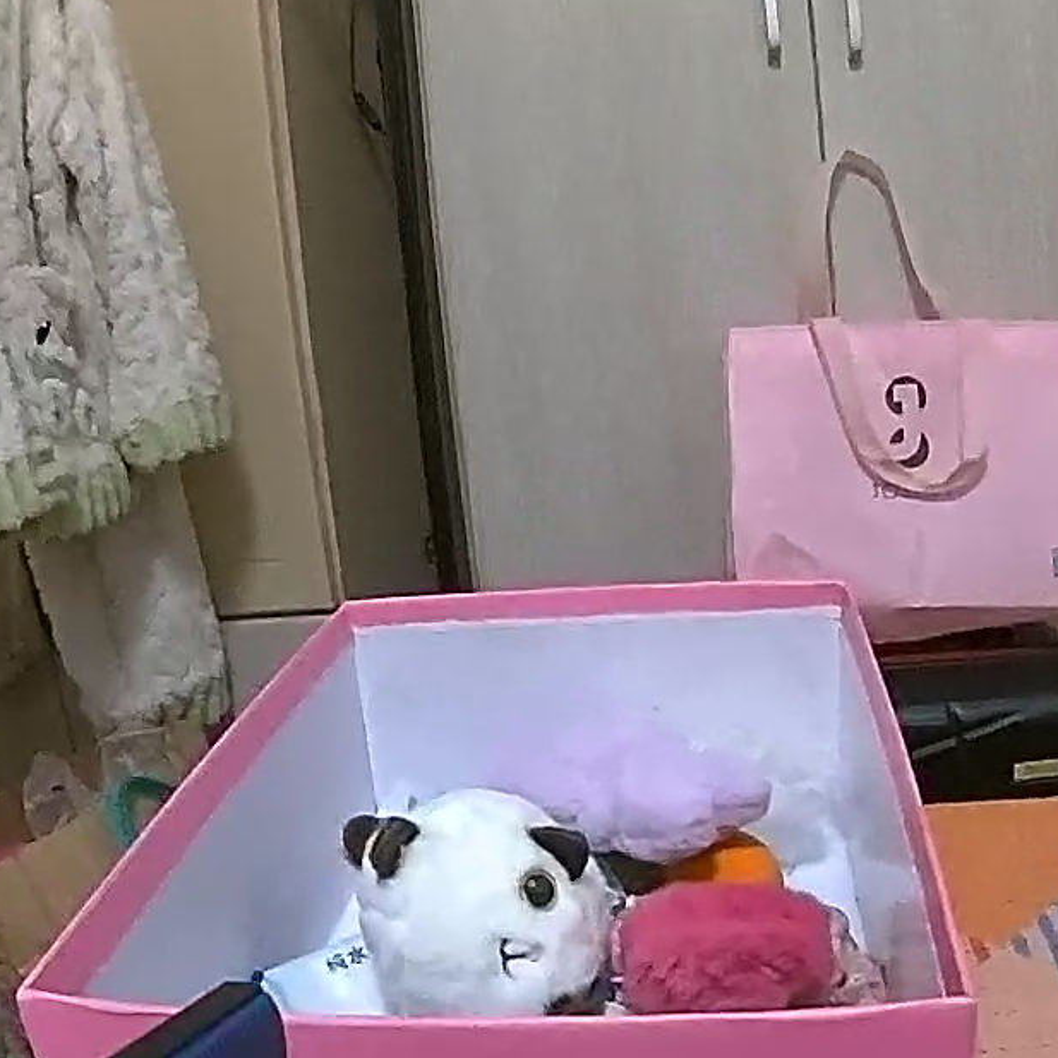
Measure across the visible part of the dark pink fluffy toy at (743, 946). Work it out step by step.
True size ≈ 6.0 cm
Edge pixels: (614, 951), (832, 943)
Size in pixels = √((832 - 614)² + (951 - 943)²) = 218 px
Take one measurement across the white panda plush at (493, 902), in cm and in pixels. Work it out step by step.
True size ≈ 7.1 cm
Edge pixels: (359, 902), (613, 902)
Size in pixels = 613 - 359 = 254 px
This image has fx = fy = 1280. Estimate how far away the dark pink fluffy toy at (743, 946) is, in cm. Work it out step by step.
Depth = focal length × true size / size in pixels = 1280 × 6.0 / 218 = 35.2 cm
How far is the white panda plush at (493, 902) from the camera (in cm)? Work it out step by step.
Depth = focal length × true size / size in pixels = 1280 × 7.1 / 254 = 35.8 cm
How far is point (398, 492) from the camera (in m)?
1.421
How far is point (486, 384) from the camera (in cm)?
114.1
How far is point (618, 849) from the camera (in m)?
0.414
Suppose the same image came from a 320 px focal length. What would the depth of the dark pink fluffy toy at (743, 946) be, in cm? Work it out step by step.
Depth = focal length × true size / size in pixels = 320 × 6.0 / 218 = 8.8 cm
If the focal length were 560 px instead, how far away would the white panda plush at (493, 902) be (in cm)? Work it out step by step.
Depth = focal length × true size / size in pixels = 560 × 7.1 / 254 = 15.7 cm
